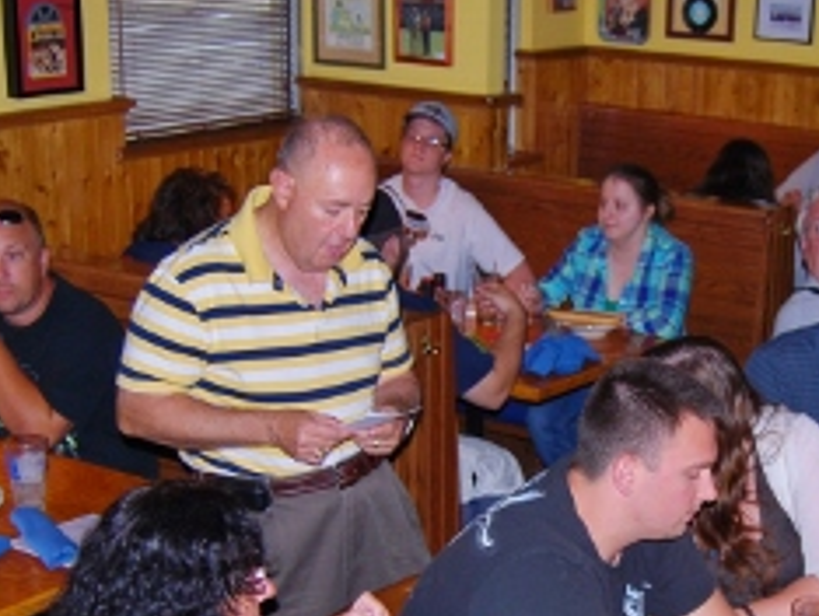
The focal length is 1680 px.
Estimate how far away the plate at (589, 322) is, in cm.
519.0
